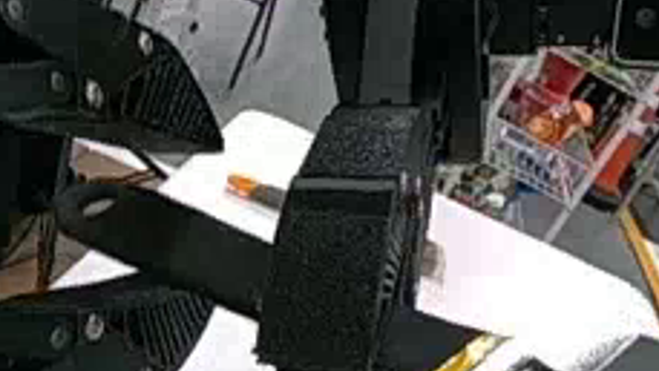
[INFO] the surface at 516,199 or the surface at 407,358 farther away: the surface at 516,199
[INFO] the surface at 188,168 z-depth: 64.6 cm
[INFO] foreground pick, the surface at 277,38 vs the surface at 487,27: the surface at 487,27
